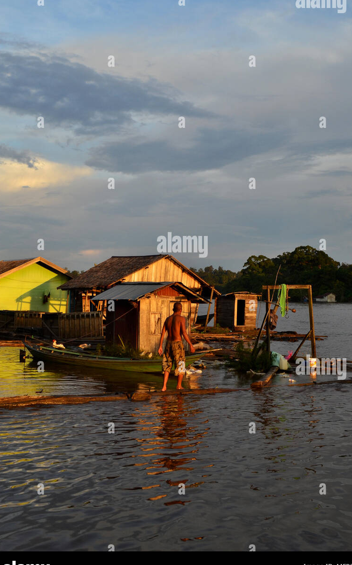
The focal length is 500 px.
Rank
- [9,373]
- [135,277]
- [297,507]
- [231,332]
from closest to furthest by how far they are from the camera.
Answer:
[297,507], [9,373], [135,277], [231,332]

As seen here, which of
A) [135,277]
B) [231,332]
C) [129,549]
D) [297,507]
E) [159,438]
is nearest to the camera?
[129,549]

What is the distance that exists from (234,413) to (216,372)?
29.0 ft

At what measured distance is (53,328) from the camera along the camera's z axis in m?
33.2

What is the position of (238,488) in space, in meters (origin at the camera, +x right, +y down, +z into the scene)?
(0.90, 2.96, 7.22)

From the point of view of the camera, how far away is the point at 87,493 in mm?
6941

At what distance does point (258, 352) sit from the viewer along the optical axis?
21.2 m

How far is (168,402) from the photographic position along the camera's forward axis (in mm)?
13319

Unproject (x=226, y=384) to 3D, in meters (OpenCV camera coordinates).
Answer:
(1.80, 3.65, 17.94)

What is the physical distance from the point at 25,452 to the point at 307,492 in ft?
15.4

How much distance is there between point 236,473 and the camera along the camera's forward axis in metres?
7.83

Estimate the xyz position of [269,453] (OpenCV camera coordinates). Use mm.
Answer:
(1666, 3044, 8937)

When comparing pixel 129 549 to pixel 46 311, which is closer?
pixel 129 549

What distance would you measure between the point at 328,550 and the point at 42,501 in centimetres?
360

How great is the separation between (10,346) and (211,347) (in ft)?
37.8

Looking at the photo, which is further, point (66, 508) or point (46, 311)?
point (46, 311)

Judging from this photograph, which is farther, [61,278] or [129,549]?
[61,278]

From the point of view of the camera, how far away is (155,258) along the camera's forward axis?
34673 millimetres

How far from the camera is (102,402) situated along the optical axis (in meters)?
13.3

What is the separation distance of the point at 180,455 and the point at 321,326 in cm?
5125

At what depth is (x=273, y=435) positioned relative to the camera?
10241mm

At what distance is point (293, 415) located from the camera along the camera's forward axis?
39.9 feet

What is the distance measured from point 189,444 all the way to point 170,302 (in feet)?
45.1
